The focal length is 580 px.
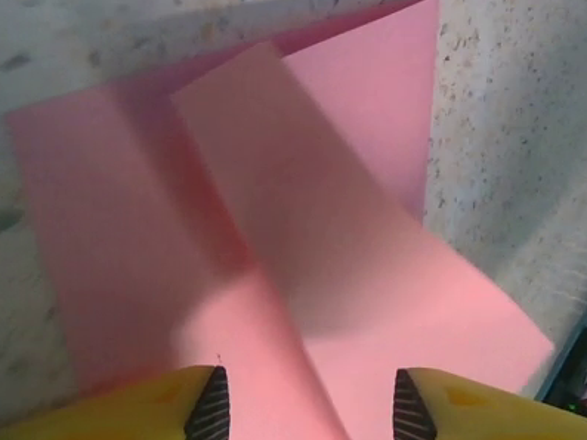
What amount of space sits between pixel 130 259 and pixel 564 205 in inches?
10.32

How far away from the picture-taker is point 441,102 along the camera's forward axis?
14.4 cm

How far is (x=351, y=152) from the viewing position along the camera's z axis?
0.369 ft

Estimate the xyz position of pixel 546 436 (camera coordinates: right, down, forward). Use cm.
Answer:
(3.0, 2.6, 6.9)

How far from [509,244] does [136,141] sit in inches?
7.46

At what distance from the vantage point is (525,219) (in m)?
0.238

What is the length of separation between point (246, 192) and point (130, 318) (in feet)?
0.087

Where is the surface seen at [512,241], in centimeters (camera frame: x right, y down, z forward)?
(8.8, 0.8, 23.1)

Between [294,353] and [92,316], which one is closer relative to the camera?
[92,316]

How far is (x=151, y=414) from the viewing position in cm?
7.4

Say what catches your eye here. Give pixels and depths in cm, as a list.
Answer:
- paper [274, 214]: 10.1 cm

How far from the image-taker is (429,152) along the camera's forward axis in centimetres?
14.7

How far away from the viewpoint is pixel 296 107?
0.097 metres

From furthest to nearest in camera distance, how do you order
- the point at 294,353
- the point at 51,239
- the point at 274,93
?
the point at 294,353, the point at 274,93, the point at 51,239

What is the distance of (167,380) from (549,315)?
0.309 m

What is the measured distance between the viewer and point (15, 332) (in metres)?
0.071

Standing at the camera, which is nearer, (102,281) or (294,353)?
(102,281)

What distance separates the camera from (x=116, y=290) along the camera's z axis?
0.267ft
